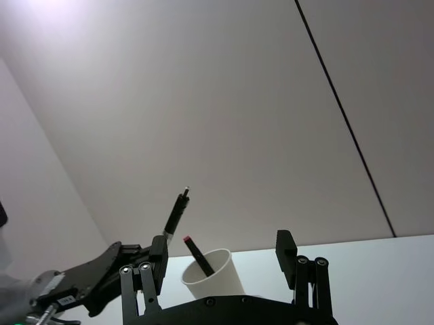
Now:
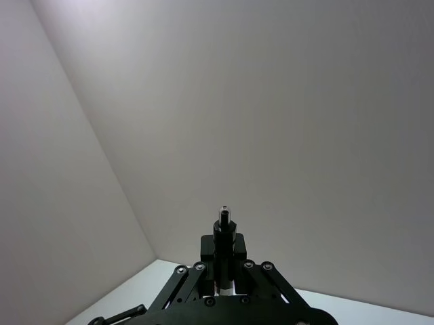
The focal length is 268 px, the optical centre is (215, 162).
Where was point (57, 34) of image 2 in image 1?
[14, 51]
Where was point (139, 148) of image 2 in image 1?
[102, 154]
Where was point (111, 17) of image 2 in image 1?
[79, 40]
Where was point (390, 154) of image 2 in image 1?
[293, 136]
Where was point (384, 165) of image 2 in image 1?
[290, 144]
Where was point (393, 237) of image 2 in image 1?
[301, 192]
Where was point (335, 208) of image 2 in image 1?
[265, 179]
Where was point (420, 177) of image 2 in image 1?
[310, 148]
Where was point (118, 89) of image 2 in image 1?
[82, 101]
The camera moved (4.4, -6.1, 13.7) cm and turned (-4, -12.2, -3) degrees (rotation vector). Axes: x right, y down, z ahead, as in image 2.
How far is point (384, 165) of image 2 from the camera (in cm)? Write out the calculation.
Same point in image 1: (290, 144)
Lens distortion: small
Corrected for the turn = (290, 144) rotated by (4, 12.2, 3) degrees = (359, 128)
Disparity in y = 128 - 165 = -37 px
Pixels from centre = 128 - 162 = -34 px
Depth = (focal length * move down - pixels from centre * move ahead) / disparity = (268 * (-6.1) - (-34) * 13.7) / (-37) = (-1634.8 - (-465.8)) / (-37) = -1169 / (-37) = 31.6 cm
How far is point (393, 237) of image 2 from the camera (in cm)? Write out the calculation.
Same point in image 1: (301, 192)
Lens distortion: small
Corrected for the turn = (301, 192) rotated by (4, 12.2, 3) degrees = (367, 182)
Disparity in y = 182 - 237 = -55 px
Pixels from centre = 182 - 162 = 20 px
Depth = (focal length * move down - pixels from centre * move ahead) / disparity = (268 * (-6.1) - 20 * 13.7) / (-55) = (-1634.8 - 274) / (-55) = -1908.8 / (-55) = 34.7 cm
